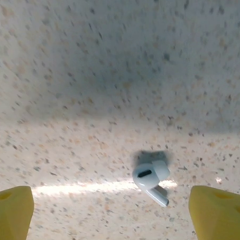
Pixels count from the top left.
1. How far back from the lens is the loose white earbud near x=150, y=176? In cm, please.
Its depth is about 11.9 cm.
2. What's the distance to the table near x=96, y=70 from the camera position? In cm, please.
That's 12.1 cm.
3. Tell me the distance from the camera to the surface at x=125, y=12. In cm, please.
Its depth is about 11.2 cm.
